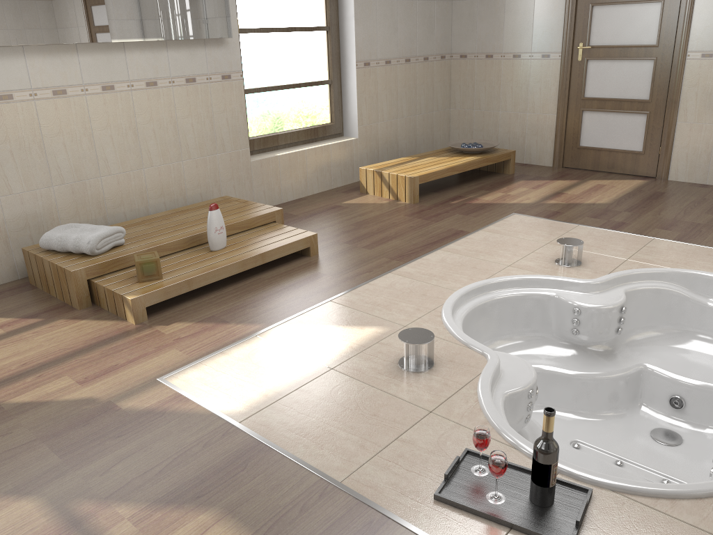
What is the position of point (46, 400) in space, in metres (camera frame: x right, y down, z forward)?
(-1.21, 0.52, 2.42)

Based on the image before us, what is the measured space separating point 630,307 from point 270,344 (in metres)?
2.00

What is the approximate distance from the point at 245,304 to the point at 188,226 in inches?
35.0

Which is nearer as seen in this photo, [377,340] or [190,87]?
[377,340]

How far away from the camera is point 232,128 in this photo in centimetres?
460

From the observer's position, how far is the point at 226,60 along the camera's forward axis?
4438 millimetres

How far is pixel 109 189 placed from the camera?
3984 millimetres

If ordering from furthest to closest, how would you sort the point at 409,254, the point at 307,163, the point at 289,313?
the point at 307,163, the point at 409,254, the point at 289,313

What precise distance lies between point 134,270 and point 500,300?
78.3 inches

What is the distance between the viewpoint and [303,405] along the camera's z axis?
2.33 m

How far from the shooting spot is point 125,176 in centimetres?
405

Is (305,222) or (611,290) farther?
(305,222)

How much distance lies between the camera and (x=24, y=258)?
3547 millimetres

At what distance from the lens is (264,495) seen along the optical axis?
6.16 ft

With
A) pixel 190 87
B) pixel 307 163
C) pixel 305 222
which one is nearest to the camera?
pixel 190 87

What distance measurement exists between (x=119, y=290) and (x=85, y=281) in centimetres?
25

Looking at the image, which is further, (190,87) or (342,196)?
(342,196)

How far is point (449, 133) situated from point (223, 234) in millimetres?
3850

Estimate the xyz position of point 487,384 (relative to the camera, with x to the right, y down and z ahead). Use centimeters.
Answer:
(50, 45, 238)

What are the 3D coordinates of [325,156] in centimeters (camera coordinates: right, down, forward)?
(-27, -97, 540)

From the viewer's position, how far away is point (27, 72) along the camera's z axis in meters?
3.47

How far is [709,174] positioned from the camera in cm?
520

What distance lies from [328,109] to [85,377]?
12.0 feet
